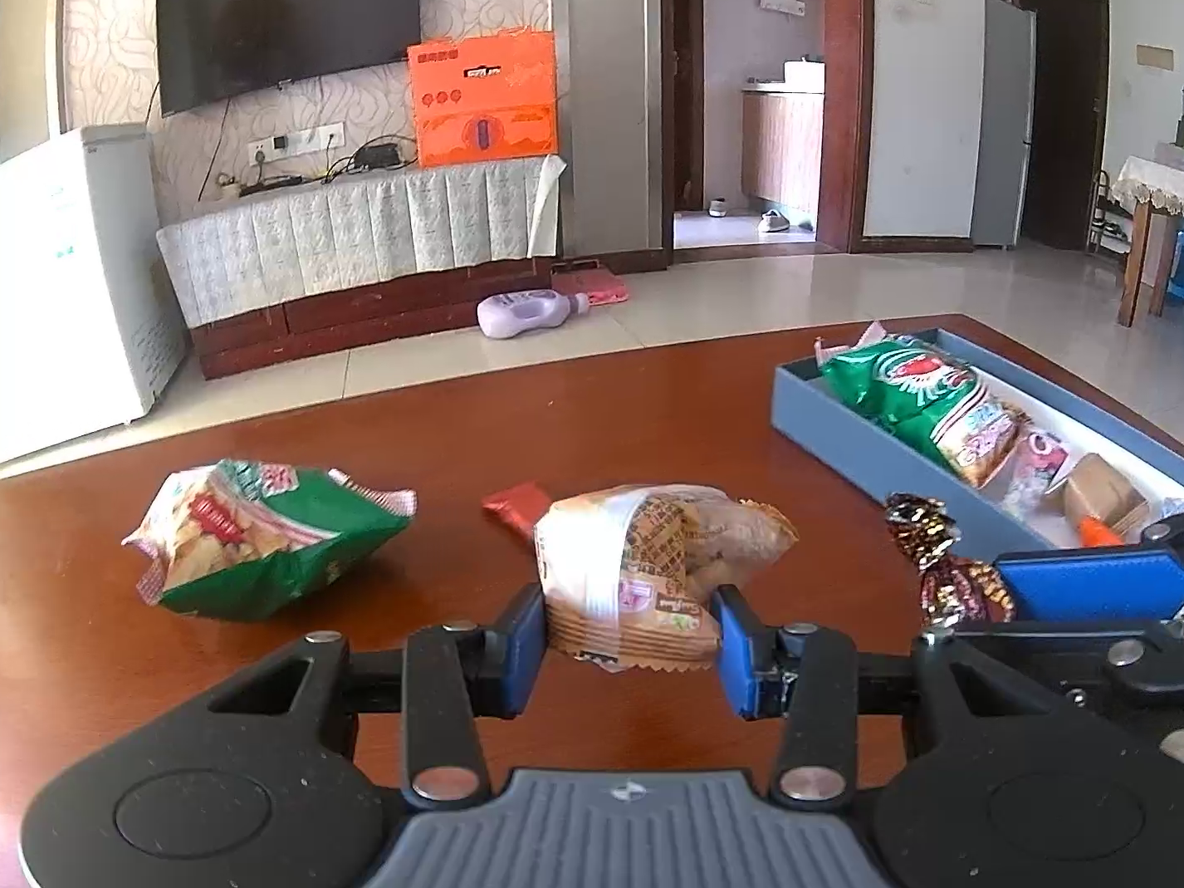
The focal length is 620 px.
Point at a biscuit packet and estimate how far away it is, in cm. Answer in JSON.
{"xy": [644, 565], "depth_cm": 13.3}
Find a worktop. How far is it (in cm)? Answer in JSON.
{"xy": [433, 423], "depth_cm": 39.7}
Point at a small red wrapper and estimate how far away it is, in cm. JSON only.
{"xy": [516, 507], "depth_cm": 30.9}
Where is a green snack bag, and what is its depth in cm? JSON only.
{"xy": [268, 535], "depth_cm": 22.9}
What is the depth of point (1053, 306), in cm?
219.4
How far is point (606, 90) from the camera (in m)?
1.942
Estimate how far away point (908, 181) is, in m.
2.604
